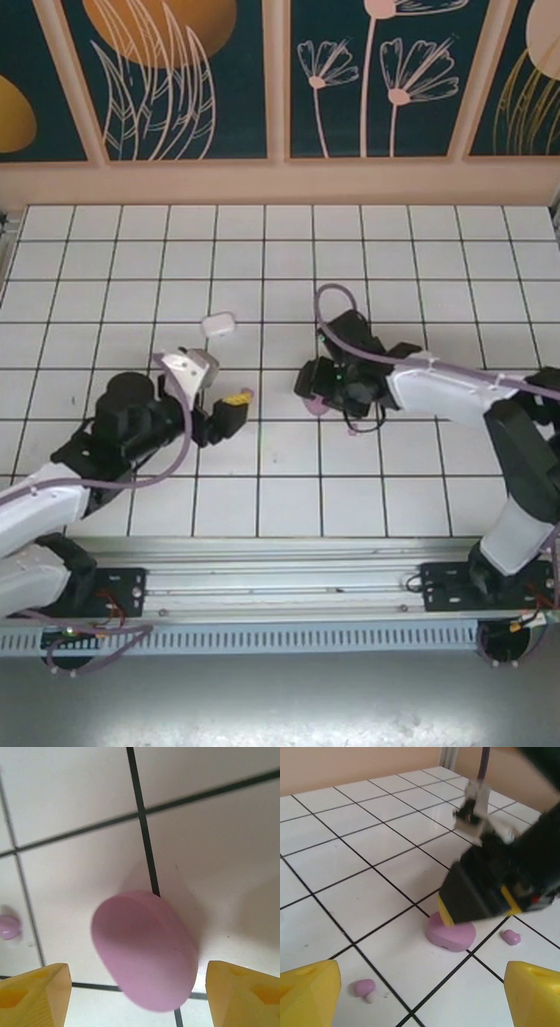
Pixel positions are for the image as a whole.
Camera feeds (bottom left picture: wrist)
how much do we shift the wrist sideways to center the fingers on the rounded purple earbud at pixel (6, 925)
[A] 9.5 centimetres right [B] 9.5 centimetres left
[B]
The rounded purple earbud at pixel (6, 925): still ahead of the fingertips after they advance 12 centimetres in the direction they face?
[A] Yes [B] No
[B]
